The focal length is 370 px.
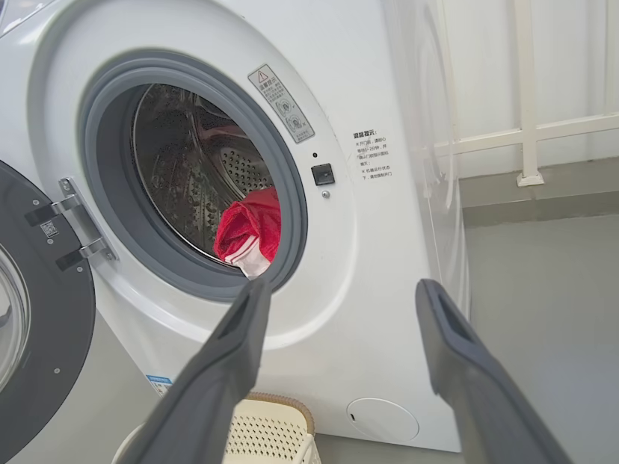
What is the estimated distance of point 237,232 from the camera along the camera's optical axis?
56.6 centimetres

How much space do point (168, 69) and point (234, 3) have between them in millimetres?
109

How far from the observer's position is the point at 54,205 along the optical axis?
1.689ft

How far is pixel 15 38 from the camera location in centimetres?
41.1

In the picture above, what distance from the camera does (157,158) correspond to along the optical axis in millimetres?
639

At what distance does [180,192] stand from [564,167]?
3.460 ft

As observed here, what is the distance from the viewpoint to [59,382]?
51.3 centimetres

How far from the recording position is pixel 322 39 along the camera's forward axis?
0.30 meters

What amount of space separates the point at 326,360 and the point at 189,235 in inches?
12.09

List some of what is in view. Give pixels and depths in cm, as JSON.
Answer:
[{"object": "white railing", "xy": [526, 75], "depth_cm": 87.5}]

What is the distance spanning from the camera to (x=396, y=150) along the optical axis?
1.040 feet

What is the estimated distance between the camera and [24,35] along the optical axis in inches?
15.96

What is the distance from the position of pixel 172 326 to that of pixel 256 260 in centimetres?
17.3

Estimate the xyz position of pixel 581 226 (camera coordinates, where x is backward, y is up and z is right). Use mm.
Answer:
(-887, 15, 699)

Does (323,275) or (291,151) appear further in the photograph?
(323,275)

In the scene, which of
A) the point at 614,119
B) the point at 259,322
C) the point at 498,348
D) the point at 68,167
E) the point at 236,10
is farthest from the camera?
the point at 614,119

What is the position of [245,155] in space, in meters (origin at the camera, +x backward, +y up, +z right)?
(-0.741, 0.155, -0.127)
